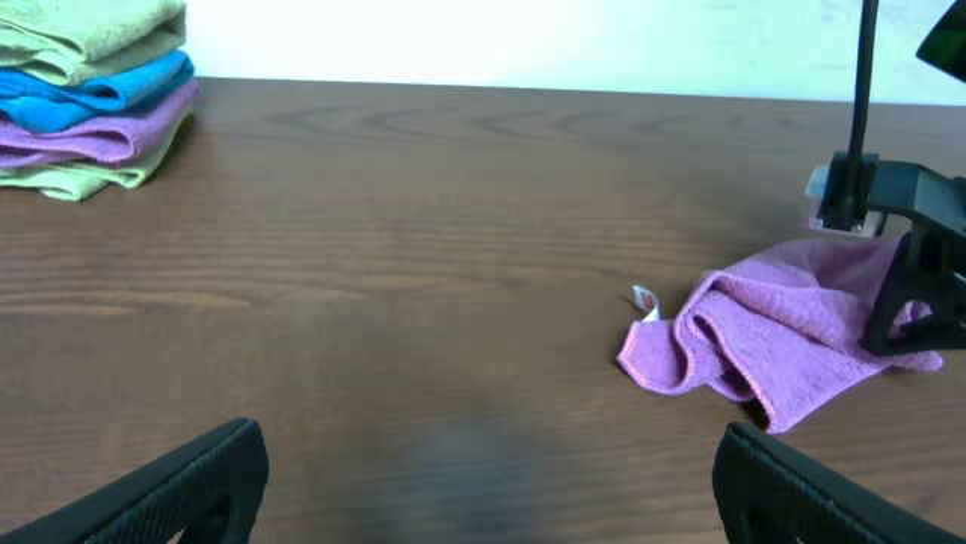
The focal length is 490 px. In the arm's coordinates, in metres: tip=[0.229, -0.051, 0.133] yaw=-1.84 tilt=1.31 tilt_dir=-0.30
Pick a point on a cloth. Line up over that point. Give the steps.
Cloth: at (759, 340)
Spot straight below the gripper: below the picture
Gap right in the picture ≈ 0.194 m
Gap up in the picture ≈ 0.158 m
Picture right, in the arm's axes = (cos(yaw), sin(yaw)) = (cos(-1.84), sin(-1.84)) = (-0.266, -0.964)
Picture up, in the arm's axes = (-sin(yaw), cos(yaw)) = (0.964, -0.266)
Move = gap right × picture right + gap up × picture up = 0.194 × (-0.266, -0.964) + 0.158 × (0.964, -0.266) = (0.101, -0.229) m
Goal = tip + move = (0.229, -0.051) + (0.101, -0.229) = (0.330, -0.280) m
Distance to move = √(0.101² + (-0.229)²) = 0.250 m
Lined up before moving (within 0.02 m)? 0.250 ≥ 0.02, so no
